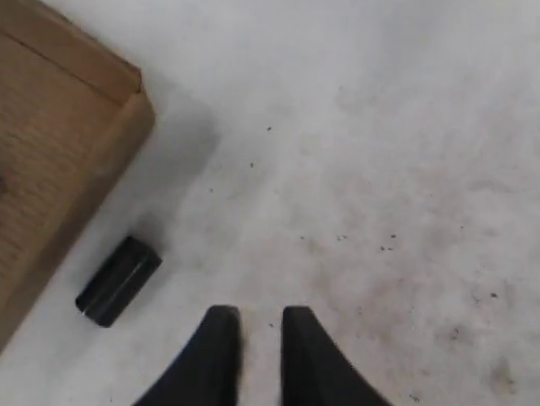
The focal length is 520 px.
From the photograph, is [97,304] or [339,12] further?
[339,12]

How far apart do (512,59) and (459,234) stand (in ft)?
0.281

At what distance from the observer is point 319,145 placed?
0.233 m

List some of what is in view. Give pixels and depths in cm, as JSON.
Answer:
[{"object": "box", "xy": [22, 271], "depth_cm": 18.1}]

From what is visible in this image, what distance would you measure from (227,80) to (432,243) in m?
0.116

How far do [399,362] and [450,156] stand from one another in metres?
0.093

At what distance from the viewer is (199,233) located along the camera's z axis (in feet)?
0.736

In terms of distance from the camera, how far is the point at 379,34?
0.794ft

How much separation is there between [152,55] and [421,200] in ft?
0.450

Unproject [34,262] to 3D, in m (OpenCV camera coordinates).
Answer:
(-0.084, 0.021, 0.183)

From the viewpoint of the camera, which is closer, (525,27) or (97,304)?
(97,304)

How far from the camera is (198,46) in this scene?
0.771 feet

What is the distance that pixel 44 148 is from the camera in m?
0.222

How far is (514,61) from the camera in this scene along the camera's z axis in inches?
9.65

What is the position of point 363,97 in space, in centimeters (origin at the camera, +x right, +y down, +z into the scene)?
(4.2, -4.8, 23.8)

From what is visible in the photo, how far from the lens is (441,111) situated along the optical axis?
0.785 ft

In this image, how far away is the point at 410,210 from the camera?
0.762 feet
